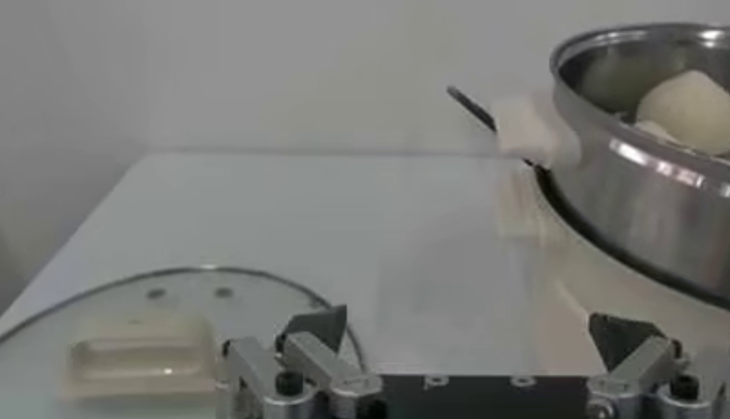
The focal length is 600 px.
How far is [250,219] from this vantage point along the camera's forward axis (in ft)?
2.041

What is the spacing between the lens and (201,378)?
1.336 ft

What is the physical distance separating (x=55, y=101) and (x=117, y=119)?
6.9 centimetres

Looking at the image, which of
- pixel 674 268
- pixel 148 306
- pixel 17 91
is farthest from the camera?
pixel 17 91

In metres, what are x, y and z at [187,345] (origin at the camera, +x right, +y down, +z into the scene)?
(-0.113, 0.087, 0.407)

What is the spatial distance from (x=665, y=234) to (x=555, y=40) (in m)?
0.440

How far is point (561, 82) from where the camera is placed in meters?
0.317

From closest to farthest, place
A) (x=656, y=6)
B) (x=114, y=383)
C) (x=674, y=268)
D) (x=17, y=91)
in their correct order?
(x=674, y=268), (x=114, y=383), (x=656, y=6), (x=17, y=91)

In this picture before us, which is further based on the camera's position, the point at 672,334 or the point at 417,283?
the point at 417,283

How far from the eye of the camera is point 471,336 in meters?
0.476

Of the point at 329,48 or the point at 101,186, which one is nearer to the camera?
the point at 329,48

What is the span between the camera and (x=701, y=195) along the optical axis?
24.4 cm

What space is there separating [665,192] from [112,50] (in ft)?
2.046

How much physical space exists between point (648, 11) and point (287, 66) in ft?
1.342

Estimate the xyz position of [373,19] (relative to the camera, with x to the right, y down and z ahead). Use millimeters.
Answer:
(10, -209, 654)

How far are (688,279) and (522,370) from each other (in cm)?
20.2

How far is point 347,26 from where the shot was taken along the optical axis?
2.164 feet

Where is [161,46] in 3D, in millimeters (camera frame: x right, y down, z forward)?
(-223, -182, 686)

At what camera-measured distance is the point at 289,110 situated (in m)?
0.716

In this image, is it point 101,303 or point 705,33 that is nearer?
point 705,33

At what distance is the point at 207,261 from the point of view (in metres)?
0.564

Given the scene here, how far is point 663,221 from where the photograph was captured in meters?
0.263

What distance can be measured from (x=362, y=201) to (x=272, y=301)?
0.176 metres
